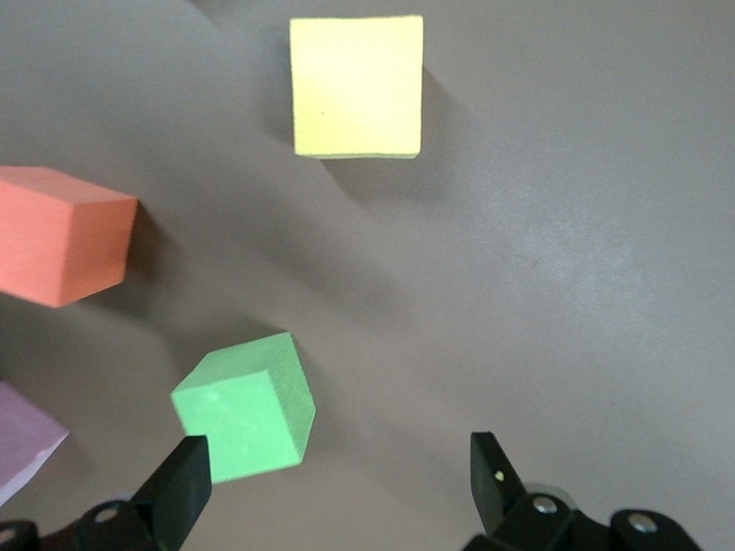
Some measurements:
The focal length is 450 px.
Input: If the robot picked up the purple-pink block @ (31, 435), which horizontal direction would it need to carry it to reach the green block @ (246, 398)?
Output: right
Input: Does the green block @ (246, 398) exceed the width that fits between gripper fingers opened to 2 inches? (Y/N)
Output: Y.
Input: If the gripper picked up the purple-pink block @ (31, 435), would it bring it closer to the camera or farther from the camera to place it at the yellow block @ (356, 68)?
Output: closer
